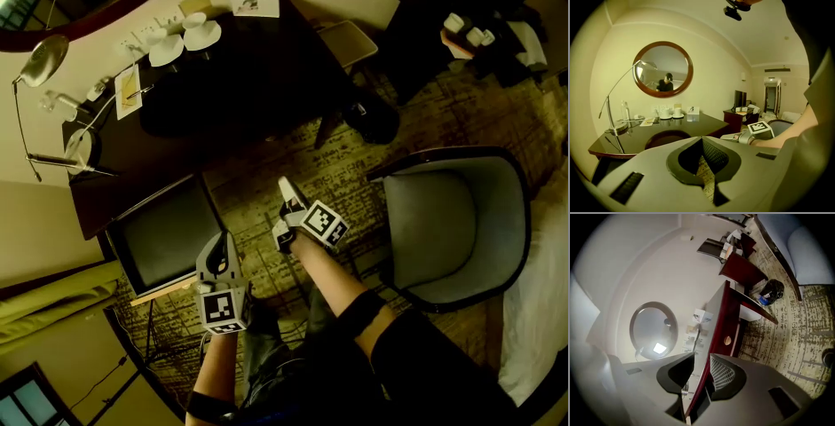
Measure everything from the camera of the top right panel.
Seen from the camera, the spot at (x=714, y=130) lies at a depth of 46.3 cm.
Seen from the camera, the spot at (x=724, y=91) lies at a depth of 131.9 cm.
Of the spot at (x=679, y=98) and the spot at (x=655, y=79), nearest the camera position is the spot at (x=655, y=79).
Relative to the spot at (x=674, y=61), the spot at (x=718, y=65) is further back by 44.5 cm.
The distance between the camera and the spot at (x=754, y=117) comes out to 182.9 cm.
The 3D distance between the spot at (x=718, y=65) and the spot at (x=674, y=61) comes to 88.2 cm.
The actual distance between the spot at (x=724, y=91) and the spot at (x=714, y=130) is close to 107.7 cm.
